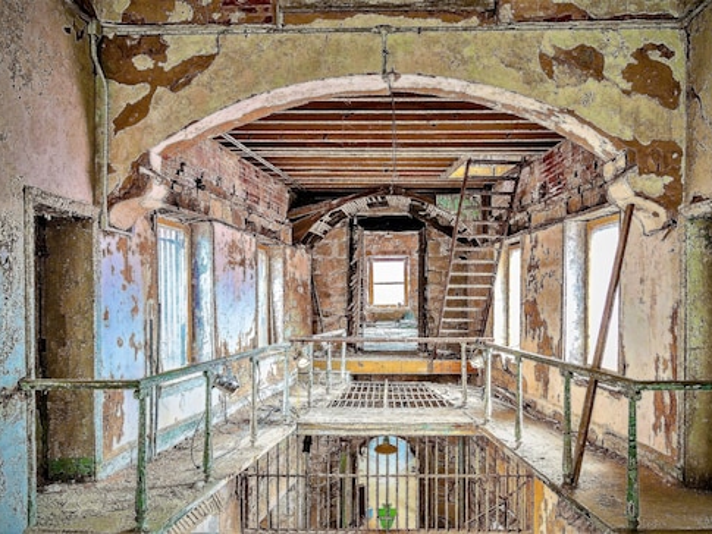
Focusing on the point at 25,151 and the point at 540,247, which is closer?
the point at 25,151

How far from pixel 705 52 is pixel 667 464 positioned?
3115mm

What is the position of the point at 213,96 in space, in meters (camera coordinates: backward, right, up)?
(-4.64, -1.11, 1.34)

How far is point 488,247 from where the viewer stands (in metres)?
10.0

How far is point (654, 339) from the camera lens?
4806 mm

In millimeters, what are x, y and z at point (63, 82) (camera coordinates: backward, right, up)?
(-4287, -2090, 1320)

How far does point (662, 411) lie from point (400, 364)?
6959mm

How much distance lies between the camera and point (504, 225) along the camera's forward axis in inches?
376

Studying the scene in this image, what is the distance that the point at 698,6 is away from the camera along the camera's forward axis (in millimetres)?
4180

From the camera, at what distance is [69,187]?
4.32 meters

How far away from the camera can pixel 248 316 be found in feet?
28.5

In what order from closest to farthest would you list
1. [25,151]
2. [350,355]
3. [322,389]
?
[25,151] < [322,389] < [350,355]

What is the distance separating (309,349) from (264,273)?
2.30 meters

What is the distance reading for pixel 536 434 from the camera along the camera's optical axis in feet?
20.4

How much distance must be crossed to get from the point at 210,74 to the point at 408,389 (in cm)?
646

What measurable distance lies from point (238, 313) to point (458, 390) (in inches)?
152

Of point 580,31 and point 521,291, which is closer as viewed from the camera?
point 580,31

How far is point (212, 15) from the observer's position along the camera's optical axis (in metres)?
4.63

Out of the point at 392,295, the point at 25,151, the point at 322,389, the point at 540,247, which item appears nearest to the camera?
the point at 25,151

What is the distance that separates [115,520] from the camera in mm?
3732

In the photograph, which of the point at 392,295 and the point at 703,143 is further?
the point at 392,295

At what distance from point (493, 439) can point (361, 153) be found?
13.7ft

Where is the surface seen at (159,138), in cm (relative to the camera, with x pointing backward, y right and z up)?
(-469, -155, 101)
